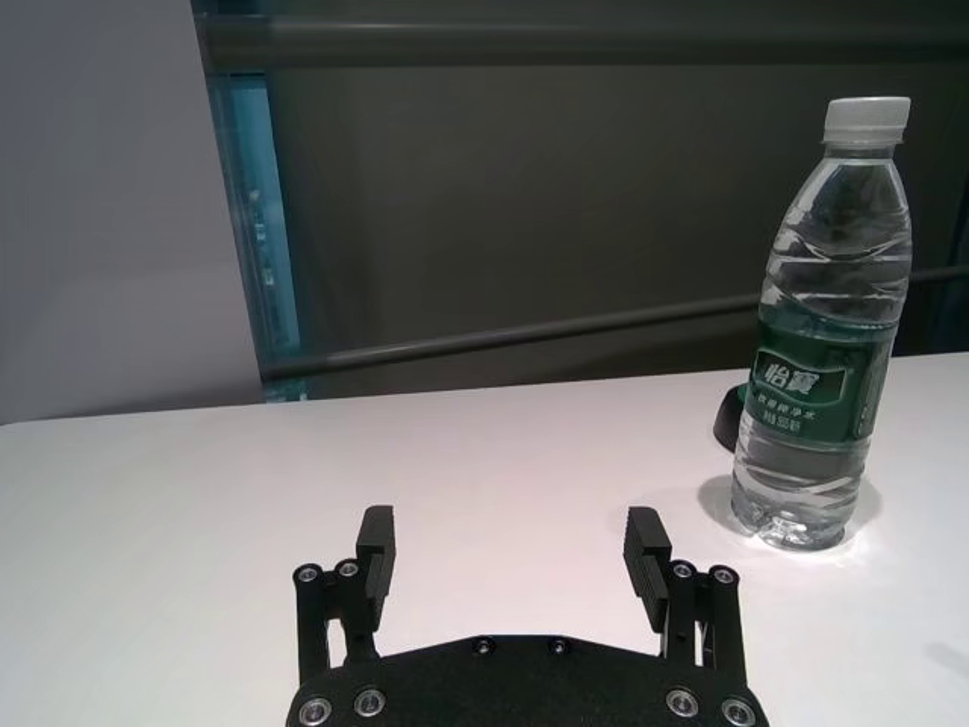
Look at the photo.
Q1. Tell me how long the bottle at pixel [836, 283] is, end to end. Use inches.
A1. 9 inches, roughly.

